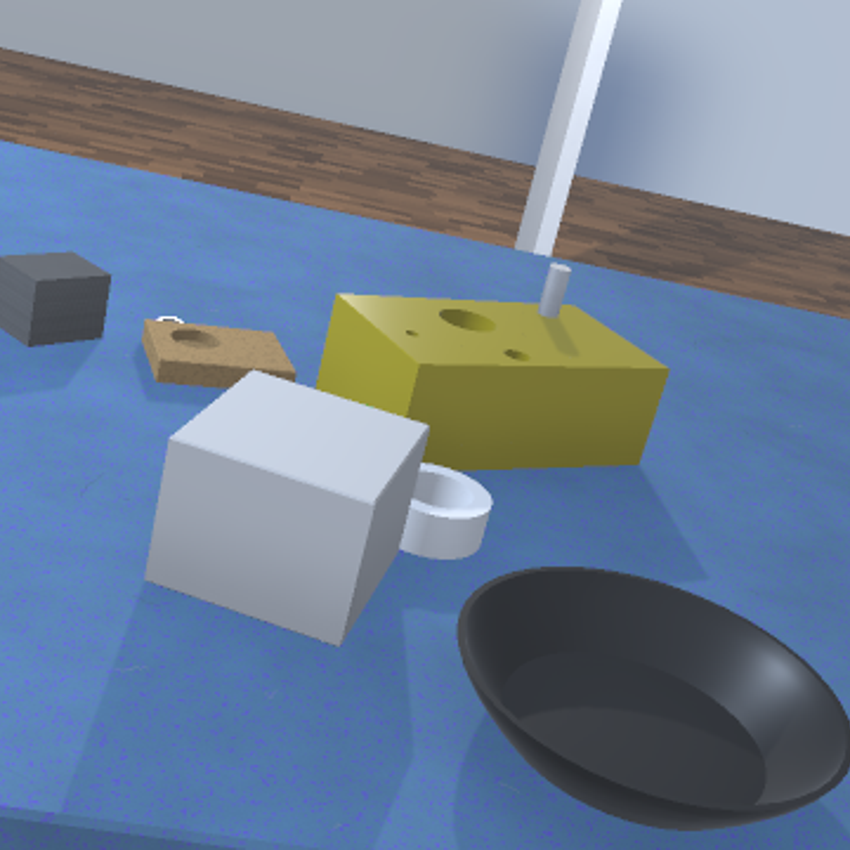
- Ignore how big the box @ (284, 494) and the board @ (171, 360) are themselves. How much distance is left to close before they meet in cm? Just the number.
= 11
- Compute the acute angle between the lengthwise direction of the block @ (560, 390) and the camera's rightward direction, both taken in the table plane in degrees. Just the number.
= 30
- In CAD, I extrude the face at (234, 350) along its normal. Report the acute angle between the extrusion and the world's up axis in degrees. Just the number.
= 0
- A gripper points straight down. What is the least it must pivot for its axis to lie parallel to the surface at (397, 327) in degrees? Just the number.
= 89
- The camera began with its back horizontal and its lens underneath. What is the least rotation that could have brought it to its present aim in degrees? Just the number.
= 68
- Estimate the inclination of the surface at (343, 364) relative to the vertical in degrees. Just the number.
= 0
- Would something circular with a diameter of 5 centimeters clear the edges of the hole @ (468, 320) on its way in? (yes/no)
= No
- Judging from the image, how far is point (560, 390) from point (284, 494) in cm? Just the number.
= 22
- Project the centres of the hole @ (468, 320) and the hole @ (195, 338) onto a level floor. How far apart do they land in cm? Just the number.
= 13
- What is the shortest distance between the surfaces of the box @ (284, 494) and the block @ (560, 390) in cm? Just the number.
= 7
